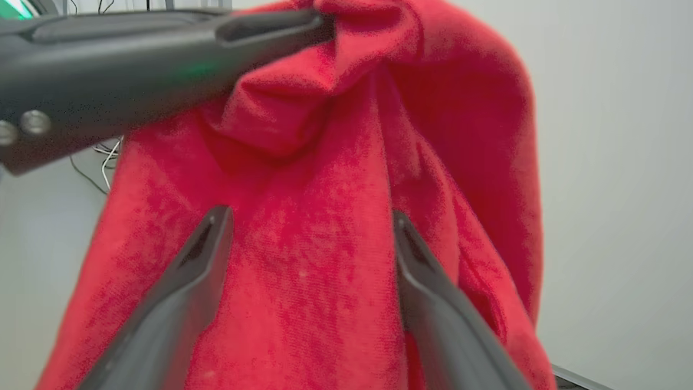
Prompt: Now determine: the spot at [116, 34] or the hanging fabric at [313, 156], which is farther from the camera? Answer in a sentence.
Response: Comparing the spot at [116, 34] with the hanging fabric at [313, 156], the object at greater depth is the hanging fabric at [313, 156].

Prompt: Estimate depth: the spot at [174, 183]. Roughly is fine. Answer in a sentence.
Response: The spot at [174, 183] sits 4 inches from the camera.

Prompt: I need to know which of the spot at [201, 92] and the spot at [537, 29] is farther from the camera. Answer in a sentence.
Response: Of the spot at [201, 92] and the spot at [537, 29], the more remote from the camera is the spot at [537, 29].

